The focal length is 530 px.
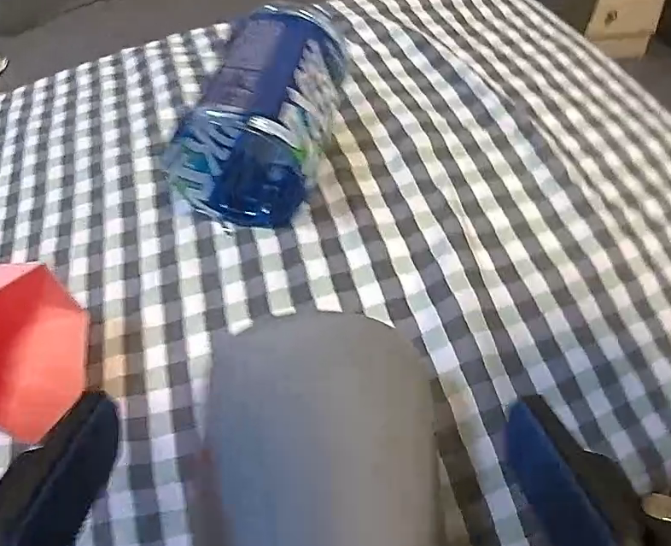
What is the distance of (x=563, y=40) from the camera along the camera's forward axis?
0.347 meters

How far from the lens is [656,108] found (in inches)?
11.74

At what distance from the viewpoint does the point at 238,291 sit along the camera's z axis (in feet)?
0.737

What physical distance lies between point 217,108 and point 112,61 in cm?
21.5

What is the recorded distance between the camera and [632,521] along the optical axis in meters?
0.067

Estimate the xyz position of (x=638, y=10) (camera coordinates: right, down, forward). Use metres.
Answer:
(0.823, -0.690, 1.104)

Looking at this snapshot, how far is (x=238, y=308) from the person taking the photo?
0.719 feet

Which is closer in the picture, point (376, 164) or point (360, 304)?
point (360, 304)

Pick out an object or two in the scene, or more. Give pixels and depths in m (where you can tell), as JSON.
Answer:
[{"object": "grey cup", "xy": [322, 490], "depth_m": 0.106}, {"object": "checked table", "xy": [502, 182], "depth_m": 0.261}, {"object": "large blue water bottle", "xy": [259, 115]}]

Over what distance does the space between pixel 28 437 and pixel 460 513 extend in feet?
0.522

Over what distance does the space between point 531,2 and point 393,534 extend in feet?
1.436

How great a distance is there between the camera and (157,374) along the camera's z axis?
0.660 ft

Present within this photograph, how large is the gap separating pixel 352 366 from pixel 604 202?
192 millimetres

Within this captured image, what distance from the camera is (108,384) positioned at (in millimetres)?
198

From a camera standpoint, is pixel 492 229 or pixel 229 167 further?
pixel 492 229

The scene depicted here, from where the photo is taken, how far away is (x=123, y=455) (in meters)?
0.180

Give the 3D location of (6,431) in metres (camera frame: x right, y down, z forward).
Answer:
(-0.119, 0.059, 0.158)
